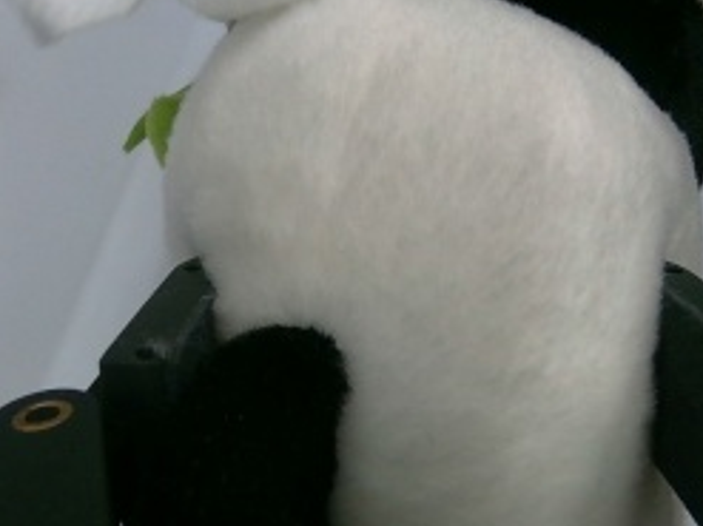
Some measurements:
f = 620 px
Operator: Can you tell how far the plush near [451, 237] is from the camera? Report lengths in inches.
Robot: 3.0
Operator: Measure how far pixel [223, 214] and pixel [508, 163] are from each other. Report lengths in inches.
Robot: 1.5
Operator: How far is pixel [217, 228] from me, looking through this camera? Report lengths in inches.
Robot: 3.4
